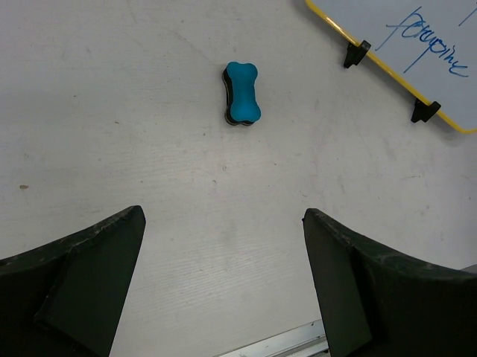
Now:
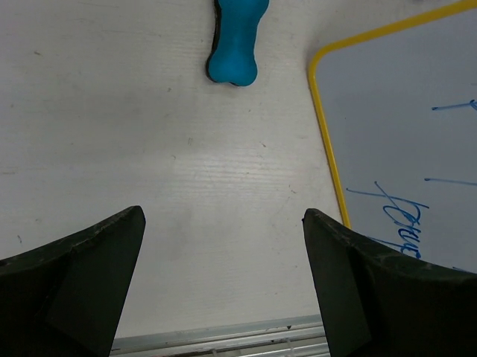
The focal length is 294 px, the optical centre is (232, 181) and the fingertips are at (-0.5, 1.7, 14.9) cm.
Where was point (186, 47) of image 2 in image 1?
[211, 107]
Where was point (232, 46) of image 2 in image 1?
[242, 99]
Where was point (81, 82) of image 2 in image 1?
[145, 137]
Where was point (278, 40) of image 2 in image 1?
[267, 95]
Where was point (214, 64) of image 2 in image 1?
[233, 111]
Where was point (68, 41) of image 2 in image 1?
[136, 112]
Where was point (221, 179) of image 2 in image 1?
[251, 192]
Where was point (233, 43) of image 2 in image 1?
[242, 97]
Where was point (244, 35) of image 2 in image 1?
[247, 91]
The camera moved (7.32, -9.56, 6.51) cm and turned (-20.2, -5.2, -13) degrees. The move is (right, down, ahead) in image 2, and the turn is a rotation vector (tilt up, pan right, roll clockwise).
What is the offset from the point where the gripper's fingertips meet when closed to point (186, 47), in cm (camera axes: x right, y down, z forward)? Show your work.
In image 1: (211, 107)
Lens distortion: small
Without the rotation = (211, 107) rotated by (20.2, 5.2, 13) degrees = (270, -19)
Parallax in x = 270 − 186 = 84 px
Pixels from centre = 270 − 232 = 38 px
Depth = (focal length × move right − pixels from centre × move ahead) / parallax = (294 × 7.32 − 38 × 6.51) / 84 = (2152.08 − 247.38) / 84 = 1904.7 / 84 = 22.7 cm
Right of the camera = (x − centre x) × depth / focal length = (186 − 232) × 22.7 / 294 = -3.6 cm
Down from the camera = (y − centre y) × depth / focal length = (47 − 181) × 22.7 / 294 = -10.3 cm
Offset = (right, down, depth) − fingertips = (-3.6, -10.3, 22.7) − (-0.5, 1.7, 14.9) = (-3.1, -12.0, 7.8) cm
Between the fingers? no
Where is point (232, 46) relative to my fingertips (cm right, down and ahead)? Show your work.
In image 1: (242, 99)
Lens distortion: small
Without the rotation = (242, 99) rotated by (20.2, 5.2, 13) degrees = (309, -23)
Parallax in x = 309 − 232 = 77 px
Pixels from centre = 309 − 232 = 77 px
Depth = (focal length × move right − pixels from centre × move ahead) / parallax = (294 × 7.32 − 77 × 6.51) / 77 = (2152.08 − 501.27) / 77 = 1650.81 / 77 = 21.4 cm
Right of the camera = (x − centre x) × depth / focal length = (232 − 232) × 21.4 / 294 = 0.0 cm
Down from the camera = (y − centre y) × depth / focal length = (46 − 181) × 21.4 / 294 = -9.8 cm
Offset = (right, down, depth) − fingertips = (0.0, -9.8, 21.4) − (-0.5, 1.7, 14.9) = (0.5, -11.5, 6.5) cm
Between the fingers? no
